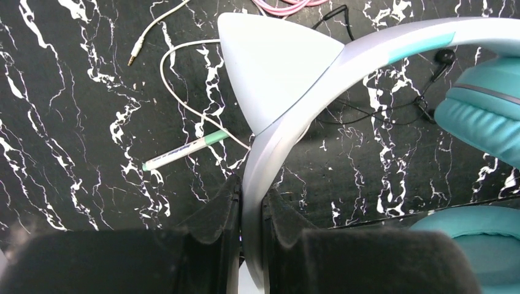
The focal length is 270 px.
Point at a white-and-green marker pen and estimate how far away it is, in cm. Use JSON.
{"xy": [178, 153], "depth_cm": 34.0}
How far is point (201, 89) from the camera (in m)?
0.318
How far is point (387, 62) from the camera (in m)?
0.091
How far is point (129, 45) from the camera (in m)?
0.300
